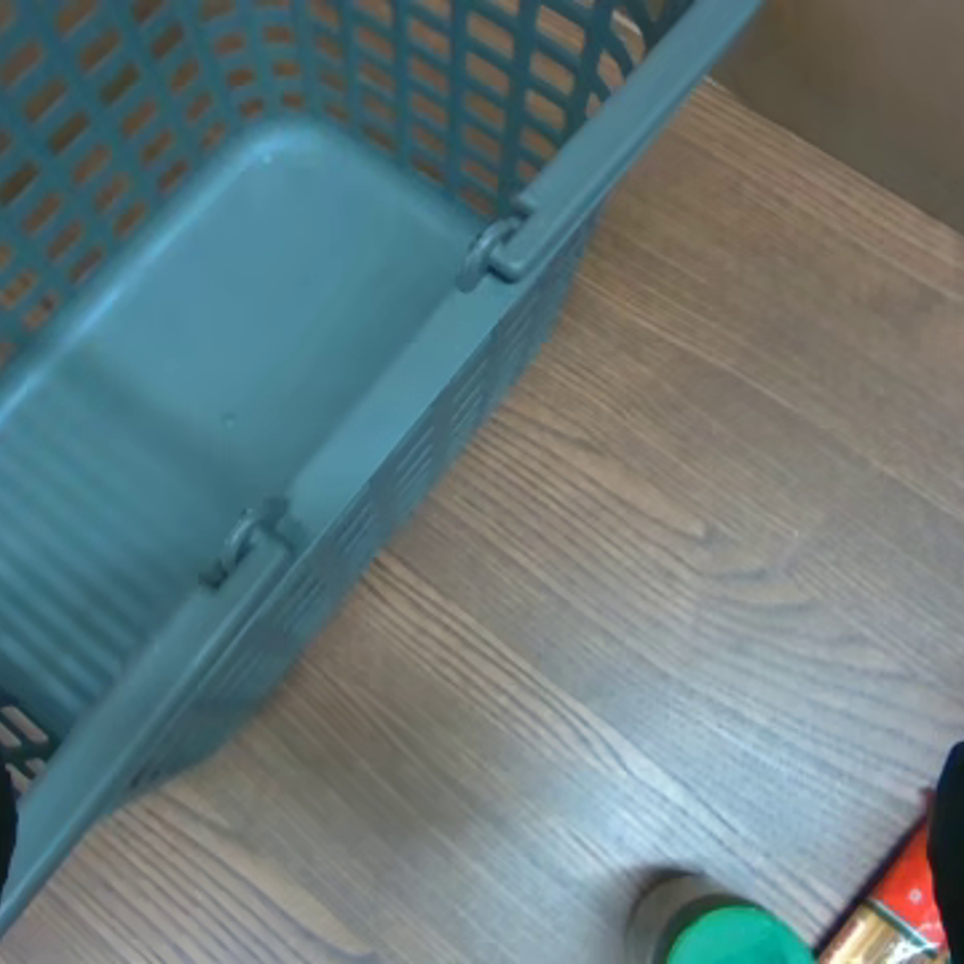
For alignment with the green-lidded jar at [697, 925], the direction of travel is right.
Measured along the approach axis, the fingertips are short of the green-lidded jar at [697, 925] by 16.8 centimetres.
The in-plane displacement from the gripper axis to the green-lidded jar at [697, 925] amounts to 9.8 centimetres to the right and 24.5 centimetres down.
